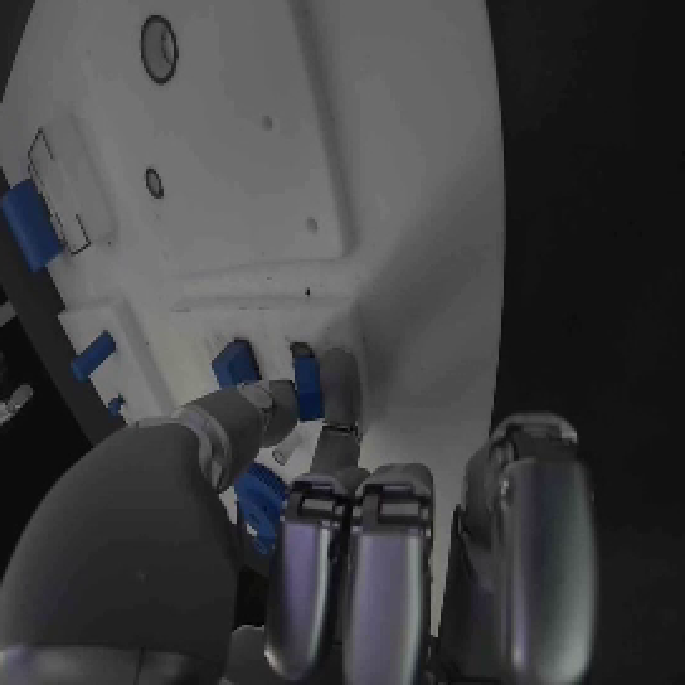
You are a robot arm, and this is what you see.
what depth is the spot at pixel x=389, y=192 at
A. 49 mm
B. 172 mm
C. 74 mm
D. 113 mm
D. 113 mm
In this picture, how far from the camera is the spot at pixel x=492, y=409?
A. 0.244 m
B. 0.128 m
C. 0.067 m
B. 0.128 m
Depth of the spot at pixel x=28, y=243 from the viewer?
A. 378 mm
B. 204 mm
B. 204 mm
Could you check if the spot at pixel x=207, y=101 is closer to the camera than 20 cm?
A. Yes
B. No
A. Yes
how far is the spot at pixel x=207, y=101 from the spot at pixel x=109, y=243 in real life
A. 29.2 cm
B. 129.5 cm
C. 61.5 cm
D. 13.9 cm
D. 13.9 cm
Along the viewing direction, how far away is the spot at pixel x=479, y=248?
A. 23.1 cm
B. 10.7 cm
B. 10.7 cm
